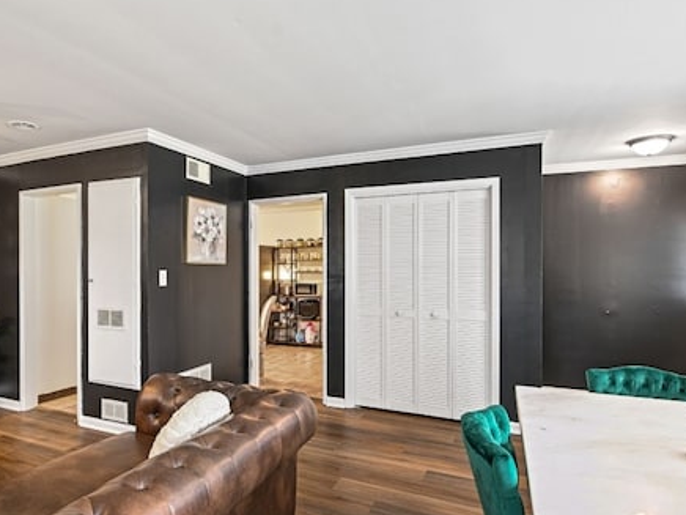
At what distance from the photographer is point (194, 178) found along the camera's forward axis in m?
4.19

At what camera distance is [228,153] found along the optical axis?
14.5 feet

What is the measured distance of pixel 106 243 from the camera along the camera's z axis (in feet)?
12.3

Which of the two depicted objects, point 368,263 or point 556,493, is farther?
point 368,263

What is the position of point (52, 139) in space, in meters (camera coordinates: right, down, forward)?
(-2.48, -1.01, 3.74)

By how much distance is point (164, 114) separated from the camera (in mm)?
3291

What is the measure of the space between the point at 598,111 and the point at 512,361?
2013mm

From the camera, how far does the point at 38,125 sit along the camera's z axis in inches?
132

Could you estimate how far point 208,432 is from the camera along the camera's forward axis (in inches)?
63.0

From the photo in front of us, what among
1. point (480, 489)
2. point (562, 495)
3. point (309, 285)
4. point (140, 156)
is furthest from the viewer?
point (309, 285)

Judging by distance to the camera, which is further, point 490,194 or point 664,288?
point 664,288

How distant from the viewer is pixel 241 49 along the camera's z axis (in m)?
2.38

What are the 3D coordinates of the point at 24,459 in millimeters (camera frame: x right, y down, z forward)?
(-2310, 1458, 3068)

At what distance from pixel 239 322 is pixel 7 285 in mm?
2323

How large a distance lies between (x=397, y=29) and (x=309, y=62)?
21.0 inches

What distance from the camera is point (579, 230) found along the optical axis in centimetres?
514

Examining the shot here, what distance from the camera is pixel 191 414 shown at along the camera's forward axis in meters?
1.83

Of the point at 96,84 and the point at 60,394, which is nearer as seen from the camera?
the point at 96,84

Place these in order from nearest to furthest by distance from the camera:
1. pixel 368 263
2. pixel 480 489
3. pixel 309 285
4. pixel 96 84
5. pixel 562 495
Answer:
1. pixel 562 495
2. pixel 480 489
3. pixel 96 84
4. pixel 368 263
5. pixel 309 285

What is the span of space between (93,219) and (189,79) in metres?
1.81

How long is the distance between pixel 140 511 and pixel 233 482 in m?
0.39

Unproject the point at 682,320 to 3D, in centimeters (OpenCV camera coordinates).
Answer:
(327, 62, 488)

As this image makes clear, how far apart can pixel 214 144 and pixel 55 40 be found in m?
1.94
